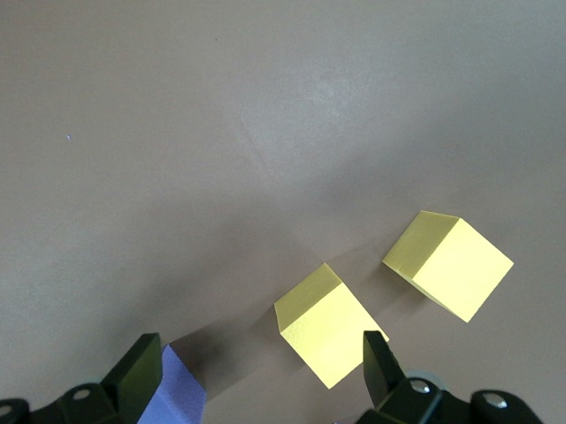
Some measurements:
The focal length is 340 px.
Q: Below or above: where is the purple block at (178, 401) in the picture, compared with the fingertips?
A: below
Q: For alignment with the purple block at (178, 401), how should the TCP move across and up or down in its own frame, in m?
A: 0.072 left, 0.099 down
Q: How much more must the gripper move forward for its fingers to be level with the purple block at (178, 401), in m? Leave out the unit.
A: 0.091
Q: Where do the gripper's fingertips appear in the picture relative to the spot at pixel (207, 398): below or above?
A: above
